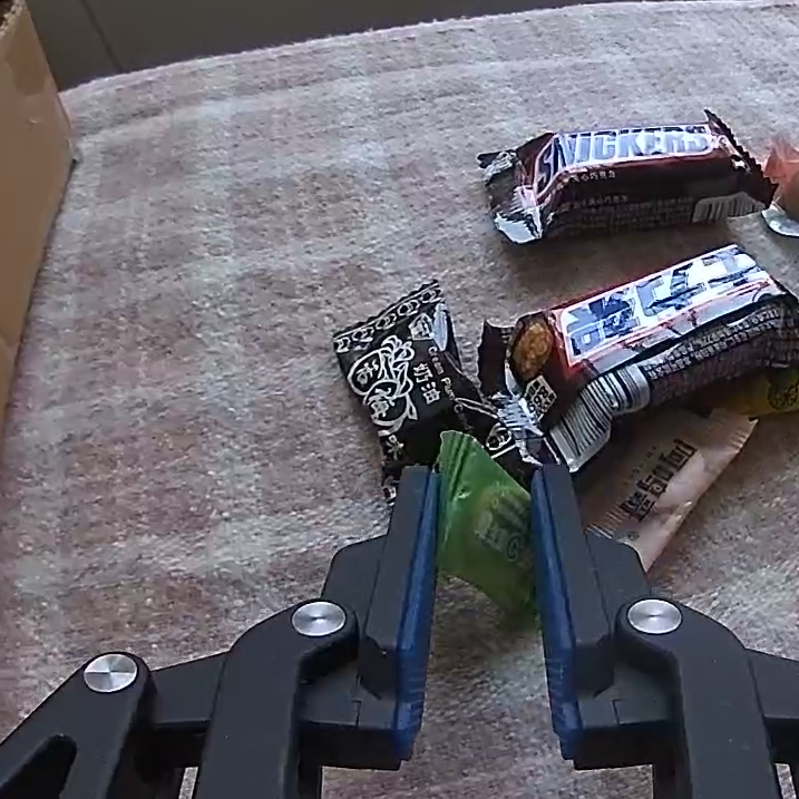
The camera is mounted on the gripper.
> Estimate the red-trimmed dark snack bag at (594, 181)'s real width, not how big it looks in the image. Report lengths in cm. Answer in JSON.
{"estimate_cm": 2.9}
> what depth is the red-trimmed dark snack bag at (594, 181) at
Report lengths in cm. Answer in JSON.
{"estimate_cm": 17.2}
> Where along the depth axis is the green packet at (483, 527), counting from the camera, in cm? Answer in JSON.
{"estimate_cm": 11.3}
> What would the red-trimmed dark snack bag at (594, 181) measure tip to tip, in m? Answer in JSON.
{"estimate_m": 0.076}
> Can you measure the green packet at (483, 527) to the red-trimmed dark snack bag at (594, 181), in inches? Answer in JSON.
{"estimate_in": 3.8}
